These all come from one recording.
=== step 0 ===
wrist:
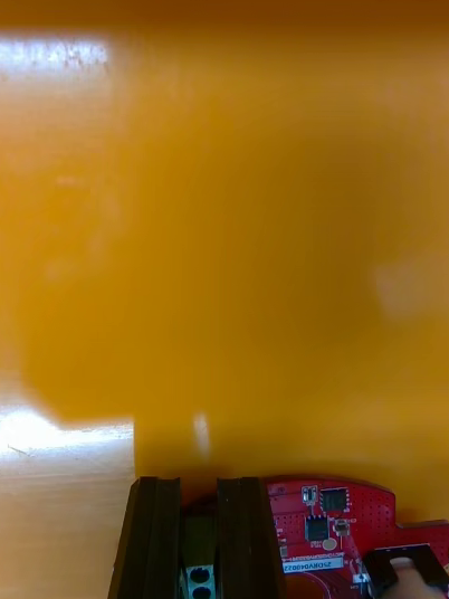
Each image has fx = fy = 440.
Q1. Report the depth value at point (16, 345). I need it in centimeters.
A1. 8 cm

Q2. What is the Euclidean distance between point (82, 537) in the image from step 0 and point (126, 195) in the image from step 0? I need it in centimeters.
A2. 8 cm

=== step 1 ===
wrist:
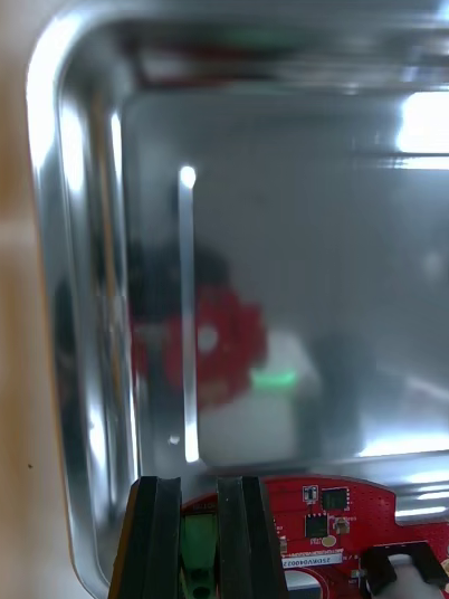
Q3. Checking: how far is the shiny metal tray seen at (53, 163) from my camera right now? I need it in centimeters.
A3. 14 cm

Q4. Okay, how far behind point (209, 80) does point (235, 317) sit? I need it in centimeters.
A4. 3 cm

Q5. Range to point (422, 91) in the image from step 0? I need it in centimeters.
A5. 8 cm

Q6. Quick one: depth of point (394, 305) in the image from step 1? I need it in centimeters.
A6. 21 cm

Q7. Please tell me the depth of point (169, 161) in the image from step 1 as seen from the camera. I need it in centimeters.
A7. 18 cm

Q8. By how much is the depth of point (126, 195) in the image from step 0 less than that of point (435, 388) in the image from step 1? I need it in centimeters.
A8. 15 cm

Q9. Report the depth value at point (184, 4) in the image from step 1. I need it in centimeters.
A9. 14 cm

